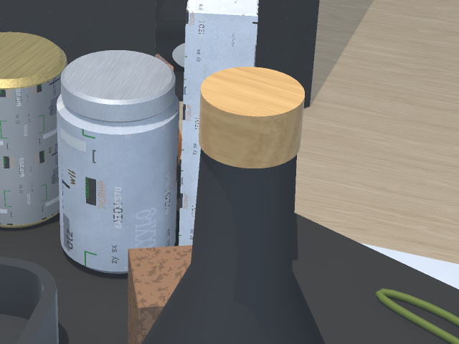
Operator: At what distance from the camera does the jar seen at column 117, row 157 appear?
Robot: 72.9cm
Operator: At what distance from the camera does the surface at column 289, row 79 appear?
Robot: 36.5cm
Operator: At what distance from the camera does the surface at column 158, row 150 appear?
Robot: 73.8cm
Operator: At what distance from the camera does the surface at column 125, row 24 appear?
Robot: 261.6cm
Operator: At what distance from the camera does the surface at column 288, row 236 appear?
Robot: 37.6cm
